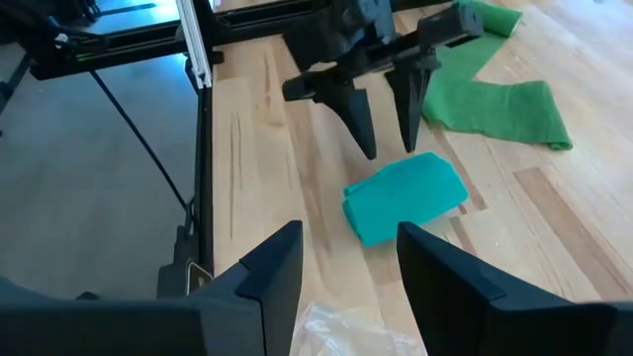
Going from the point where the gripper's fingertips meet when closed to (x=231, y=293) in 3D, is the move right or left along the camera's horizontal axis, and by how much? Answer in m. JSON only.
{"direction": "left", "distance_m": 0.028}

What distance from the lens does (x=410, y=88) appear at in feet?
0.88

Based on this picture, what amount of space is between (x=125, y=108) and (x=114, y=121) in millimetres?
94

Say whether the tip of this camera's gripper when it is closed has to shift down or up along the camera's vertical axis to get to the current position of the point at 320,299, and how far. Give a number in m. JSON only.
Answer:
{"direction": "down", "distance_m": 0.085}

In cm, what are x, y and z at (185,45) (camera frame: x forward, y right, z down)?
(51.6, -22.3, -21.5)

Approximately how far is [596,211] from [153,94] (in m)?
1.85

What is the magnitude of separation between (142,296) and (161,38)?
860mm

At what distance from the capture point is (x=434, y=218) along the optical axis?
28.3 cm

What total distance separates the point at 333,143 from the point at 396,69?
132 millimetres

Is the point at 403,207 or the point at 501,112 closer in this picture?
the point at 403,207

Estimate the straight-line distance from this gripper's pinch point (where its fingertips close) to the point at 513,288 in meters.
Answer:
0.05

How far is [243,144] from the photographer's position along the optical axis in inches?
15.39

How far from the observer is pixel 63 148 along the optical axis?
1492 millimetres

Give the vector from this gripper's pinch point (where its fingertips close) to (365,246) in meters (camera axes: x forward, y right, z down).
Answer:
(0.192, 0.030, 0.046)

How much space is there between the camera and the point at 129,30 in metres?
0.54

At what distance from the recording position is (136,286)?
41.86 inches

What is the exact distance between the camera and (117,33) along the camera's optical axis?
531mm

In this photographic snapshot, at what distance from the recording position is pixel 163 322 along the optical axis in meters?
0.04

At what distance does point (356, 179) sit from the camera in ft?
1.14

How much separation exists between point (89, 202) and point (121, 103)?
0.61 metres

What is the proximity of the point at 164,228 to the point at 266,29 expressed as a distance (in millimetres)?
933

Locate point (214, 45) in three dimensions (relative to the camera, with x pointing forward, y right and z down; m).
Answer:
(0.522, -0.178, -0.218)

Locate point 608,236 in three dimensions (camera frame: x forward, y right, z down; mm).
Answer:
(286, 259, 53)

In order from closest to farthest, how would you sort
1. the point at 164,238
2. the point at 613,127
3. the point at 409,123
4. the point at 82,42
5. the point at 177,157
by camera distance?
the point at 409,123 < the point at 613,127 < the point at 82,42 < the point at 164,238 < the point at 177,157

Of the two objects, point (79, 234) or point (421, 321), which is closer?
point (421, 321)

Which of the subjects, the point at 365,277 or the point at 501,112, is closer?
the point at 365,277

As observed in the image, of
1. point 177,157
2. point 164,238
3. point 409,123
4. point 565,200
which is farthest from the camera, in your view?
point 177,157
